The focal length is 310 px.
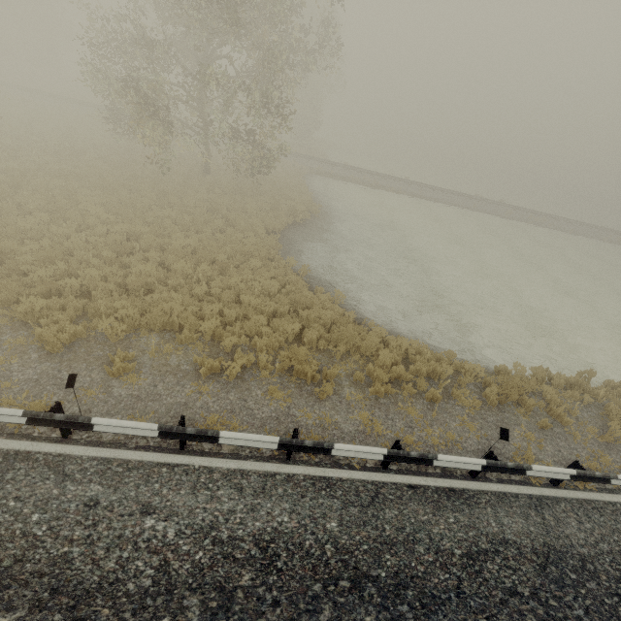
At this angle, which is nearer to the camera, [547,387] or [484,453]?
[484,453]

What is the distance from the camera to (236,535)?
15.7 ft

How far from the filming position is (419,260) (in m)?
18.2

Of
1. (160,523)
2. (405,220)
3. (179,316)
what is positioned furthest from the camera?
(405,220)

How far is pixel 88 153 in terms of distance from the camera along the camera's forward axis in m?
18.7

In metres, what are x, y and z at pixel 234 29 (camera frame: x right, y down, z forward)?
(-3.37, -12.44, 13.75)

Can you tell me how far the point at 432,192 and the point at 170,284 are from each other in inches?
1255

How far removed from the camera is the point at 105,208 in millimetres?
13602

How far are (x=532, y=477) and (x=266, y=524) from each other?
6078 mm

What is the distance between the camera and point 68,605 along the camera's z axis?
3.79 meters

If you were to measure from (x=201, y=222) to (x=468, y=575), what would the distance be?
48.0 feet

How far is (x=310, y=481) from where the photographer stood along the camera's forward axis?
574cm

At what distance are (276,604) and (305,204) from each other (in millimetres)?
19304

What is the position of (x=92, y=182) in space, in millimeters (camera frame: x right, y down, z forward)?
(-10776, -6312, 15359)

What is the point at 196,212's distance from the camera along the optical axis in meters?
14.8

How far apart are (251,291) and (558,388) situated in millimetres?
10793

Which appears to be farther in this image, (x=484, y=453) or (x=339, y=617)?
(x=484, y=453)

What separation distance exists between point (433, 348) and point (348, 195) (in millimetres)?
20150

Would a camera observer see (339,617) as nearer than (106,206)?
Yes

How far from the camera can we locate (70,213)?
1195 centimetres

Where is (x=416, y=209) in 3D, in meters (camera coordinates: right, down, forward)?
(10.31, -9.84, 30.12)

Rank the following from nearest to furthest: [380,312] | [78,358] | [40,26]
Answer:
[78,358] < [380,312] < [40,26]
